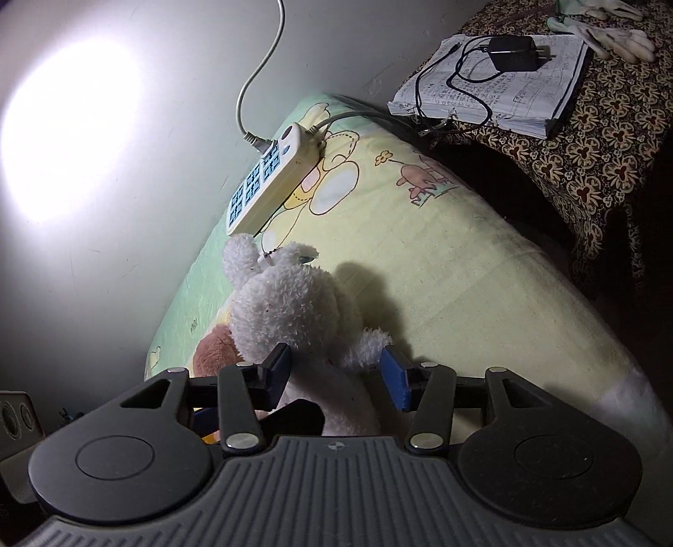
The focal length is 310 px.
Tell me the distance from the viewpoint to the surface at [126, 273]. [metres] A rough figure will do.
approximately 0.59 m
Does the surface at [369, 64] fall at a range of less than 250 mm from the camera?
no
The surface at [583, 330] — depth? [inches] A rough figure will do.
approximately 4 in
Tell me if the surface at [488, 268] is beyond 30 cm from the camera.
no
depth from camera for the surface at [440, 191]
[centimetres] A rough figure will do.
approximately 20 cm
